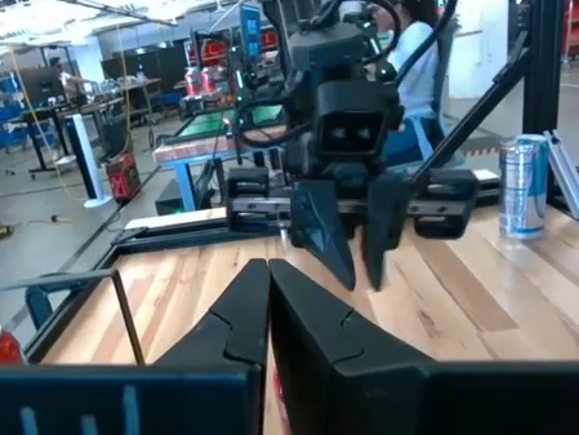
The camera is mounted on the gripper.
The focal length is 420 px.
Query: Please tell me how long the blue-tabbed silver beverage can is.
1) 13.9 cm
2) 7.5 cm
Result: 1)
